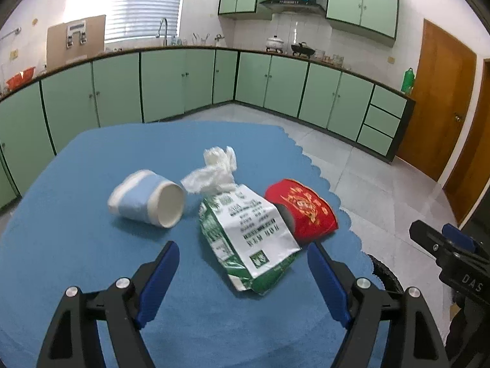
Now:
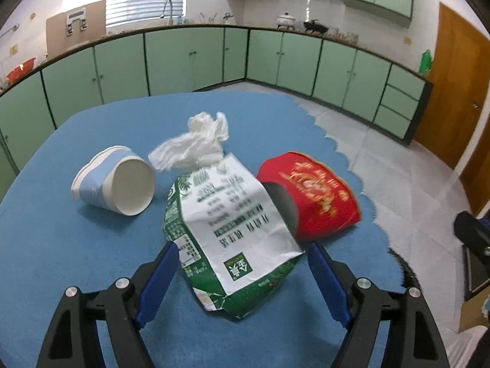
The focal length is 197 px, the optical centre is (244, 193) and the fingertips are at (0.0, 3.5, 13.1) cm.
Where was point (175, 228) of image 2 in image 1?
[215, 233]
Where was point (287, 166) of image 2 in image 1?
[284, 191]
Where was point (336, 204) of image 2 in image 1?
[320, 217]
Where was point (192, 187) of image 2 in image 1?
[221, 206]
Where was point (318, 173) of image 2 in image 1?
[306, 195]
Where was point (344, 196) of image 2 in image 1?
[325, 211]
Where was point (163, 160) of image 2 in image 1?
[194, 185]
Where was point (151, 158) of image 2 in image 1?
[184, 183]
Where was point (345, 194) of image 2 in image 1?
[326, 210]
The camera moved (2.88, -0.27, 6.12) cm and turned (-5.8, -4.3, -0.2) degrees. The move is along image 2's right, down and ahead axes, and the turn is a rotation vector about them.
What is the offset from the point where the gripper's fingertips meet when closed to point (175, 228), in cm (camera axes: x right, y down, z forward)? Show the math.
Match in image 1: (215, 233)
Lens distortion: small
Corrected for the turn = (215, 233) rotated by (5.8, 4.3, 0.2) degrees = (230, 212)
Shift in x = 230 - 175 = 55 px
Pixels from centre = 230 - 244 = -14 px
Depth = (focal length * move right - pixels from centre * move ahead) / shift = (197 * 2.88 - (-14) * 6.12) / 55 = (567.36 - (-85.68)) / 55 = 653.04 / 55 = 11.9 cm
Right of the camera ≈ -4.4 cm
Down from the camera ≈ 2.2 cm
Offset = (right, down, depth) - fingertips = (-4.4, 2.2, 11.9) - (0.0, 3.5, 13.1) = (-4.4, -1.3, -1.2) cm
Is that point where the fingertips would close? maybe
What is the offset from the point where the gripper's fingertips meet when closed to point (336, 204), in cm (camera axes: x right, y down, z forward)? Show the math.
Match in image 1: (320, 217)
Lens distortion: small
Corrected for the turn = (320, 217) rotated by (5.8, 4.3, 0.2) degrees = (337, 198)
Shift in y = 198 - 204 = -6 px, too small to triangulate
Estimated depth ≈ 14.0 cm
Right of the camera ≈ 7.1 cm
Down from the camera ≈ 0.8 cm
Offset = (right, down, depth) - fingertips = (7.1, 0.8, 14.0) - (0.0, 3.5, 13.1) = (7.1, -2.7, 0.9) cm
Is that point where the fingertips would close? no
